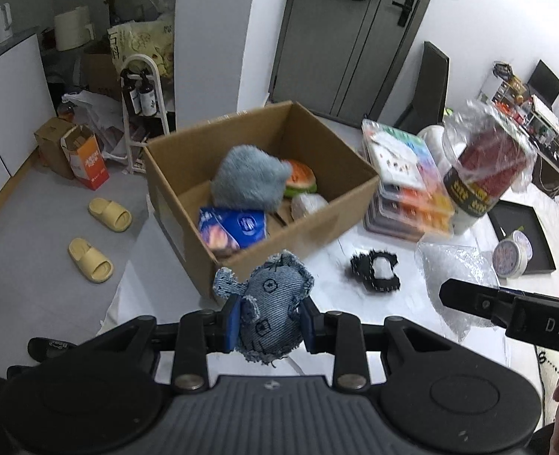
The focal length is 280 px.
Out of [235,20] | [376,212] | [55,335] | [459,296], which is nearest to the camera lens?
[459,296]

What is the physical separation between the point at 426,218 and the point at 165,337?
0.360 meters

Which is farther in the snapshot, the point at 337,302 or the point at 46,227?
the point at 46,227

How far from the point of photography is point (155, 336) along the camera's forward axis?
0.281 feet

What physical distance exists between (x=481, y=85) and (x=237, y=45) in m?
1.662

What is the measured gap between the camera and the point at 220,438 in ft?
0.133

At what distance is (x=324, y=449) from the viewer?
3.8 centimetres

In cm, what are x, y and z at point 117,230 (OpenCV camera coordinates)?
(-66.7, 1.0, 100.8)

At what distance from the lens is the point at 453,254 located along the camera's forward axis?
0.162 meters

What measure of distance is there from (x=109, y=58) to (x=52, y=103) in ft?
1.680

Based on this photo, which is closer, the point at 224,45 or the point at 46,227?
the point at 224,45

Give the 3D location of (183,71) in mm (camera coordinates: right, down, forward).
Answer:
(-327, -541, 807)

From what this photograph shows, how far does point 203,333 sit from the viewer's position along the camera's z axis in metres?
0.085

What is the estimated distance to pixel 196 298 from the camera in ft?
0.873

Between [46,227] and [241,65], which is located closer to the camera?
[241,65]

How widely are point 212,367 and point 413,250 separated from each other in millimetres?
304

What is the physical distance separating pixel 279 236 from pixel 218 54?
0.807m

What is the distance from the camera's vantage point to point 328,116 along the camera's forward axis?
1824 millimetres

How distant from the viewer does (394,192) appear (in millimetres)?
336

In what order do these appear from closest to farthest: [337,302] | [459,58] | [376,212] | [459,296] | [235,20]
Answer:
[459,296] < [337,302] < [376,212] < [235,20] < [459,58]

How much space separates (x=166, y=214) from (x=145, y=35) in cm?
88.3

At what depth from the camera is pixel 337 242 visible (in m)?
0.344

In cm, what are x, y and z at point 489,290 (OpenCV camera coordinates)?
(11.7, 3.4, 11.9)
